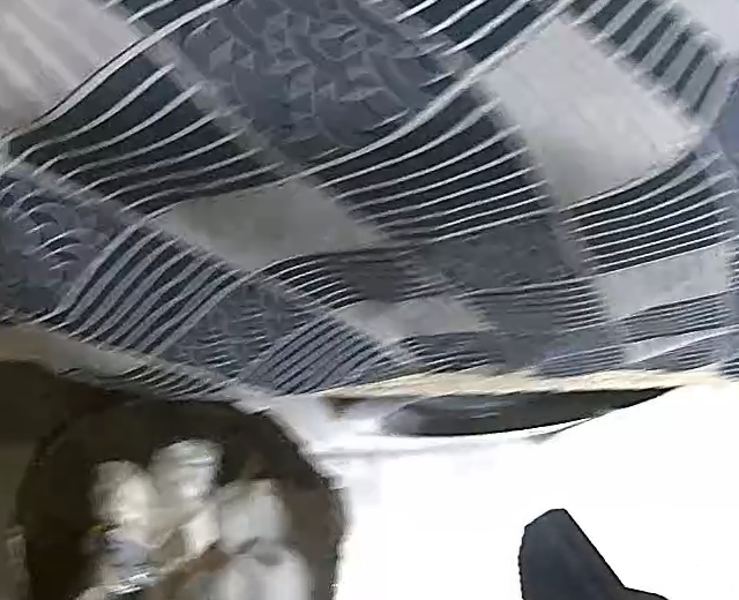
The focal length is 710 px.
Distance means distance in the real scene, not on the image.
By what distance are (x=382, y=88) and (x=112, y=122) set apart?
3.43 inches

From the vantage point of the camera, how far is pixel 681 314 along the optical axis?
415mm

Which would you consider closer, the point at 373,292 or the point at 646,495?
the point at 373,292

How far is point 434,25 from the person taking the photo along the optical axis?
9.64 inches

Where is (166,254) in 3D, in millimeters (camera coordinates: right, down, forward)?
(-88, -20, 301)

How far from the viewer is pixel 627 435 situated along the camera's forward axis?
1.238 metres

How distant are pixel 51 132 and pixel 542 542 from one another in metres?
0.187

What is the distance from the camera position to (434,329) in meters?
0.438

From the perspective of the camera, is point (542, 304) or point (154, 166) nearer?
point (154, 166)

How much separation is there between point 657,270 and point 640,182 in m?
0.090

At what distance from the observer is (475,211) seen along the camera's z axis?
283 mm

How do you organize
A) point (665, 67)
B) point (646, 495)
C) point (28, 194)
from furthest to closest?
point (646, 495)
point (665, 67)
point (28, 194)

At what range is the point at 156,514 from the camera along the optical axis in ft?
1.720

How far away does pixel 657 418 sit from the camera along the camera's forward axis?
4.164ft

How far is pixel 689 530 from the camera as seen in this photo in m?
1.212

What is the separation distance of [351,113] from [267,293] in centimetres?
15.6

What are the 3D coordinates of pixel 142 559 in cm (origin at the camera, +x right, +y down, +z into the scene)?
(-17.0, 20.1, 50.5)

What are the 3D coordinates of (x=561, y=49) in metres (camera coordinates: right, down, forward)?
(0.079, -0.098, 0.264)

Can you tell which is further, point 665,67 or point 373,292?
point 373,292

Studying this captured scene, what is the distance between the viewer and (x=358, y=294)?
385mm

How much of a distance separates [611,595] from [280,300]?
0.299 metres

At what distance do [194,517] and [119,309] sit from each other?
0.272 m

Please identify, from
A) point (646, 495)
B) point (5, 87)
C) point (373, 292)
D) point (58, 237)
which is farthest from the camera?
point (646, 495)
